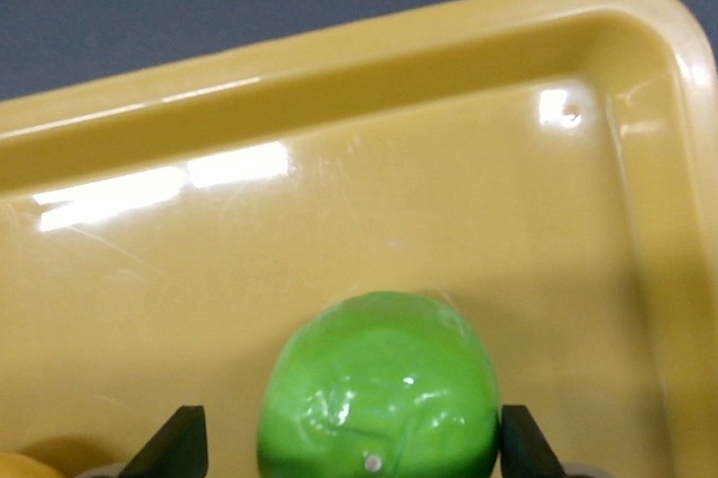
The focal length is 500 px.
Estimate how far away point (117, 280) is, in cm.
19.5
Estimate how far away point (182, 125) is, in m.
0.17
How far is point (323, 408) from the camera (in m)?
0.13
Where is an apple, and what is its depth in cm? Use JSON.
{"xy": [376, 420], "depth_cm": 12.4}
